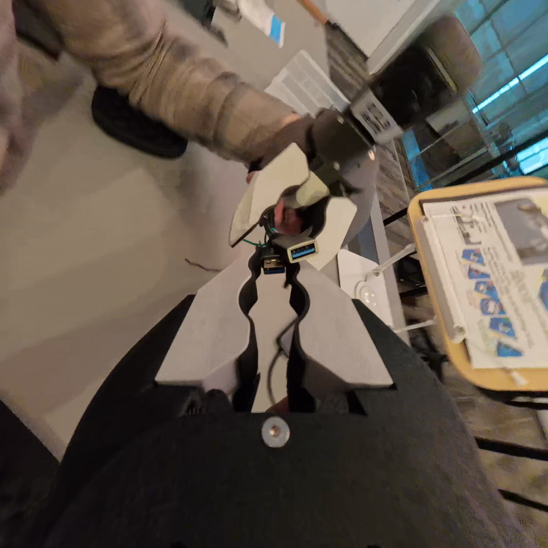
<question>I'd like the distance from the camera to the black plug at 273,265. Give it in inches.</question>
<answer>about 4.9 inches</answer>
<question>From where this photo was taken, how far away is the point at 47,413? Give it in inches.</question>
<answer>about 8.2 inches</answer>
<question>What's the depth to the point at 179,366? Give it in inches.</question>
<answer>about 2.6 inches</answer>
<question>In this picture, how far from the camera is the point at 80,524? Give it in inches.</question>
<answer>about 1.5 inches</answer>
<question>What's the camera's distance to the point at 114,353? Give it in inches.</question>
<answer>about 9.8 inches</answer>
<question>Is the point at 481,405 further away from the camera than the point at 57,314? (Y/N)</question>
<answer>Y</answer>
<question>Looking at this photo, what's the depth of the point at 196,309? Give it in inches.</question>
<answer>about 3.4 inches</answer>
<question>Find the real distance, not the image one, between the point at 196,309 and the black plug at 273,265. Give it in inches.</question>
<answer>about 2.0 inches</answer>
